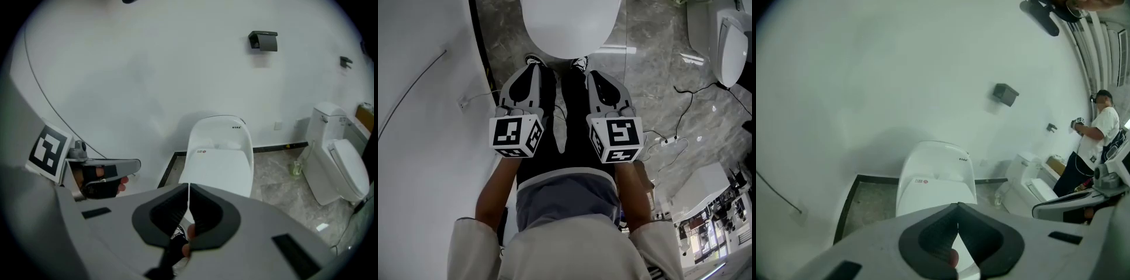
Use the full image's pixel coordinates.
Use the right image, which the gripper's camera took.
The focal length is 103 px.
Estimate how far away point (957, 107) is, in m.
0.713
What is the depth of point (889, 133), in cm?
65.3
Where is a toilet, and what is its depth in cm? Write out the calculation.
Pixel: (936, 182)
Endpoints: (899, 180), (972, 168)
Size in pixels = sqrt((972 - 899)^2 + (180 - 168)^2) = 74 px
Real size ≈ 39.9 cm
Depth = focal length * real size / size in pixels = 103 * 39.9 / 74 = 55.5 cm
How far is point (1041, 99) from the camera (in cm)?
88.4
